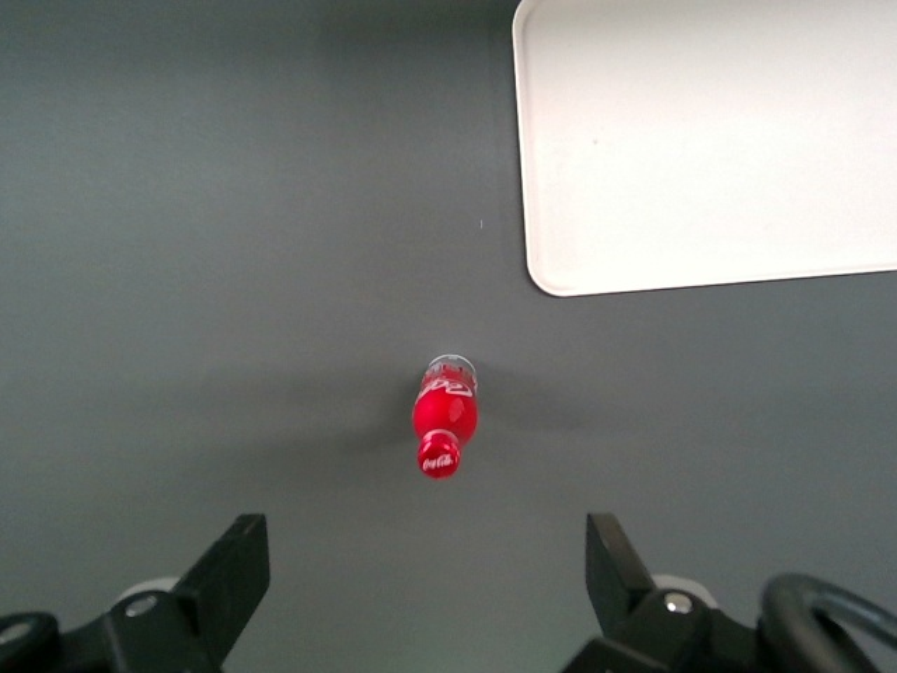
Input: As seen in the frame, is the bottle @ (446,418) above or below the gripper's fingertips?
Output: above
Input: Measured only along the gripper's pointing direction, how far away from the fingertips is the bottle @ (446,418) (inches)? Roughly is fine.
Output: 9in
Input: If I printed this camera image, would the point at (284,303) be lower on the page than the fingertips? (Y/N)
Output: N
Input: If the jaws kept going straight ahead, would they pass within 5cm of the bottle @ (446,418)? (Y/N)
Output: Y
